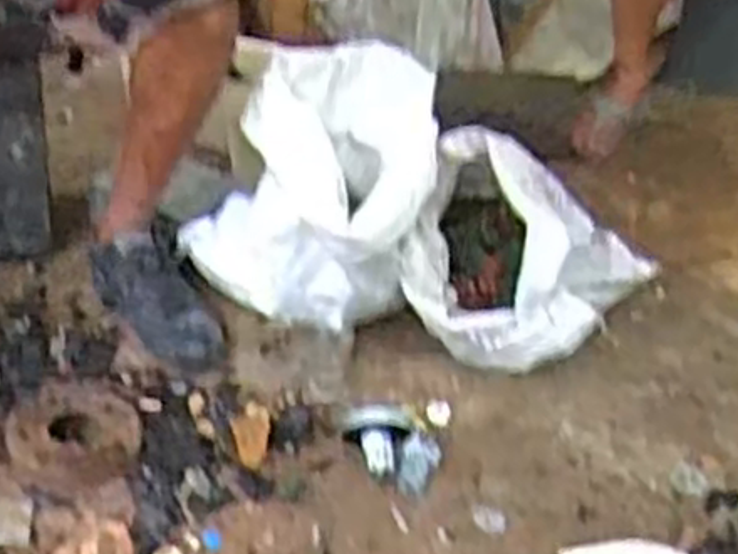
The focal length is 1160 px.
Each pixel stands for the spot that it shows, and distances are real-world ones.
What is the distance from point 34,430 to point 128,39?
48.2 cm

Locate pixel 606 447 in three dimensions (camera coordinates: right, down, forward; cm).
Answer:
(28.3, 20.4, 141.2)

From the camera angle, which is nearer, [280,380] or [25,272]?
[280,380]

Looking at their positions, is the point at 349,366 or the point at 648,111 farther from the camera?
the point at 648,111

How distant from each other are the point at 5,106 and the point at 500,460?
790 mm

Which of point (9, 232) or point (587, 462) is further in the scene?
point (9, 232)

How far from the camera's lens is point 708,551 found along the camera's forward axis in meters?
1.24

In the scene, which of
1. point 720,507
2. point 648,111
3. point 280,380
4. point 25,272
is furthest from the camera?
point 648,111

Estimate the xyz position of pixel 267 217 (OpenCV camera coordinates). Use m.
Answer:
(-0.131, -0.077, 1.483)

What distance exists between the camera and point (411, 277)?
1478 mm

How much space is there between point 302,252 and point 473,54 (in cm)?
78.2

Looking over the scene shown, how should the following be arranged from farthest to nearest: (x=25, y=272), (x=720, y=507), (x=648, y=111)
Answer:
(x=648, y=111)
(x=25, y=272)
(x=720, y=507)

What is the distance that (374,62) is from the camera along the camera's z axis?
151.2 cm

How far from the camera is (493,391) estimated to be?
1.47 metres

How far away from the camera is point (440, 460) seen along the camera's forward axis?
4.473ft

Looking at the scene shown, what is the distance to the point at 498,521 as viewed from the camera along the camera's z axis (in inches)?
50.34

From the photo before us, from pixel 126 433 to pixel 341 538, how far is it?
0.882 feet

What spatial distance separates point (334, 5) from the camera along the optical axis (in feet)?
6.79

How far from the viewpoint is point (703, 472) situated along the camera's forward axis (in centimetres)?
138.2

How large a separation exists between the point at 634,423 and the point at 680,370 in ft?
0.45

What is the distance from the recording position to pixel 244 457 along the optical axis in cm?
132.7

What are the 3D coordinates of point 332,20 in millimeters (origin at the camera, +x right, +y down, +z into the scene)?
(-66, -457, 2081)

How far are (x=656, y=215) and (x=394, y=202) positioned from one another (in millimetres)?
659
